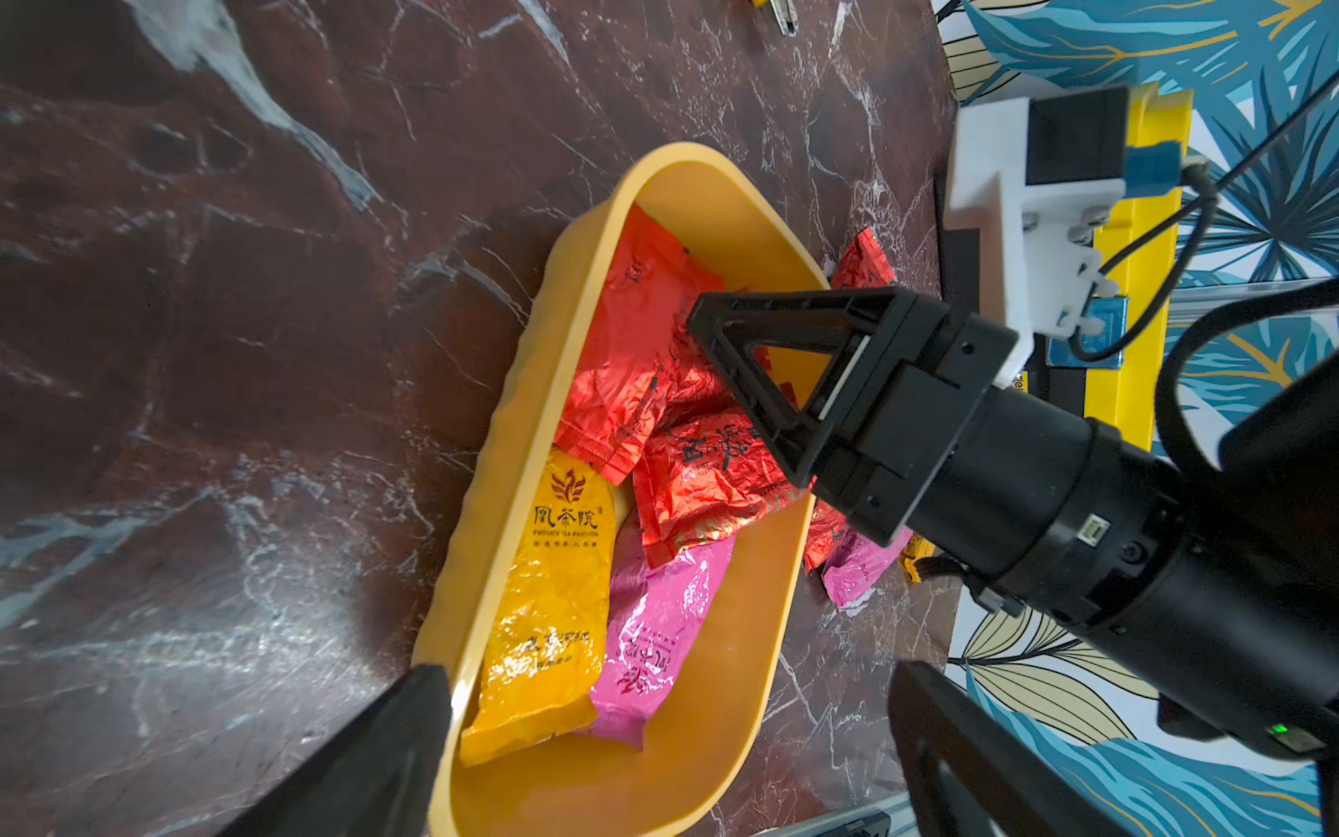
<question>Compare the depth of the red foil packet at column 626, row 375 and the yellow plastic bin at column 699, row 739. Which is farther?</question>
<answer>the yellow plastic bin</answer>
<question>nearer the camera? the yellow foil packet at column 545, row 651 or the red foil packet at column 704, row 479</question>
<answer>the yellow foil packet</answer>
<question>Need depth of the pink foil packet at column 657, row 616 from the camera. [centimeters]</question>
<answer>22.1 cm</answer>
